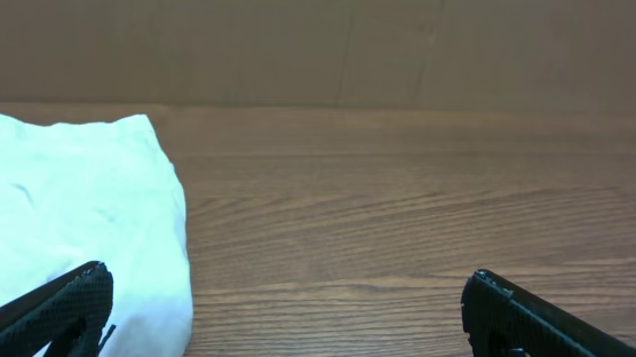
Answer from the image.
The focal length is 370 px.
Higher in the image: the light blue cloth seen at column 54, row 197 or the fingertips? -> the light blue cloth seen at column 54, row 197
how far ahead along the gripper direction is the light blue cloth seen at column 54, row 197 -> 14.8 centimeters
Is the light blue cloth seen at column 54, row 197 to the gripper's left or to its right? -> left
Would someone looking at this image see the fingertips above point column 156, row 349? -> yes
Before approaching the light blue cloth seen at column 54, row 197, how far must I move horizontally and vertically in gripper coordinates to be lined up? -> 16.6 centimeters to the left; 7.1 centimeters down
